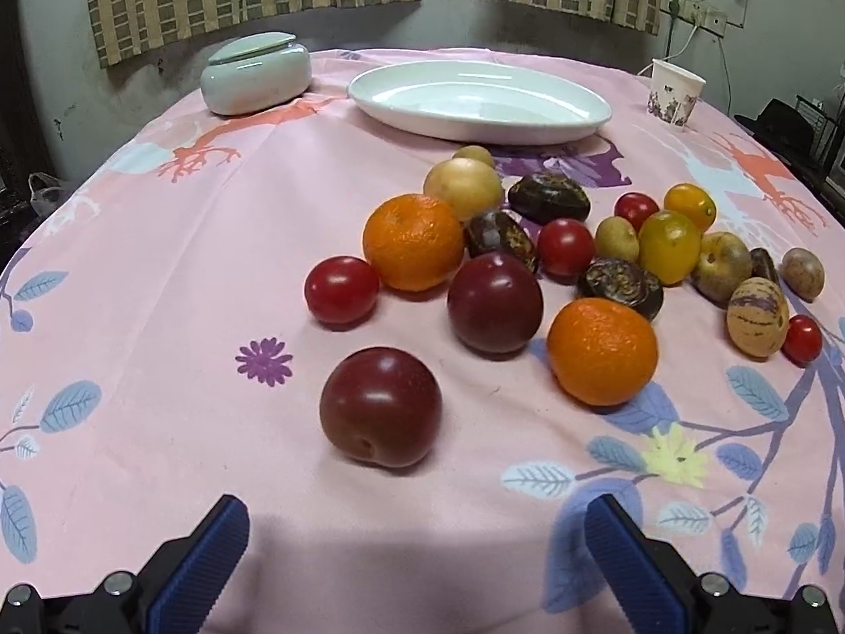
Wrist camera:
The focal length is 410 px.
In terms of width, is the dark plum larger than 8 centimeters? Yes or no? No.
With respect to the camera, is the white dish at (478, 103) moved farther or closer when it's brought to the dark plum? Closer.
To get the white dish at (478, 103) to the dark plum, which way does it have to go in the frame: down or up? Down.
